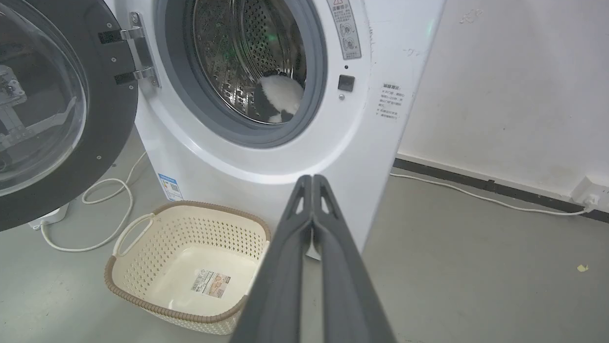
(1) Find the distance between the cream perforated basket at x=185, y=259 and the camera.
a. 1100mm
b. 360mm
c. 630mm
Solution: c
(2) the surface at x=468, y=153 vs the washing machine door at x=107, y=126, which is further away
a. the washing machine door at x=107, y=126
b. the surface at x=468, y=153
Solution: b
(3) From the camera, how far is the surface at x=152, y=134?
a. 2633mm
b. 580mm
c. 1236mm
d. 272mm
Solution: b
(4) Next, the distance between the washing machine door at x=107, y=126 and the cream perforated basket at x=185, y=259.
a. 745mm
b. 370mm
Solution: b
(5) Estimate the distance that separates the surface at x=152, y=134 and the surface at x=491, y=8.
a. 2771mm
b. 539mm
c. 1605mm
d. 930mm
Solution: d
